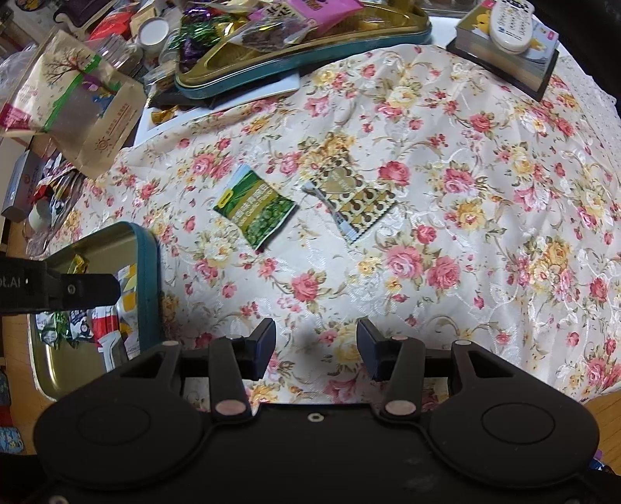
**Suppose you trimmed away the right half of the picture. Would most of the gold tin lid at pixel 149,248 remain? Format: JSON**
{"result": "yes"}

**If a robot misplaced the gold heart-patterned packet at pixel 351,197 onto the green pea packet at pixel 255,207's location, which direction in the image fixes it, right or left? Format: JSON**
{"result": "right"}

